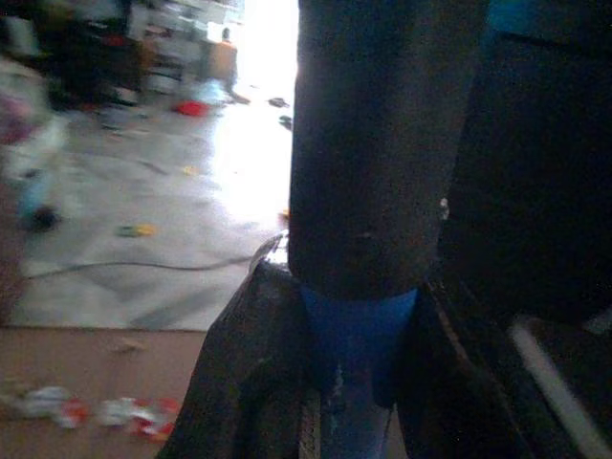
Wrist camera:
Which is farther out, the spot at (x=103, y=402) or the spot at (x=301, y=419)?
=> The spot at (x=103, y=402).
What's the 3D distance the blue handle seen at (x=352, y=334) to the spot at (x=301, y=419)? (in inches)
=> 0.6 inches.
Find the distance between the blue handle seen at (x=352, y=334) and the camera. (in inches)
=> 2.6 inches.
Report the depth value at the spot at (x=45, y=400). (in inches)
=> 36.1 inches.
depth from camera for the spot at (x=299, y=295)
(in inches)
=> 2.7 inches.
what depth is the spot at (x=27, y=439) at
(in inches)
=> 33.8 inches.
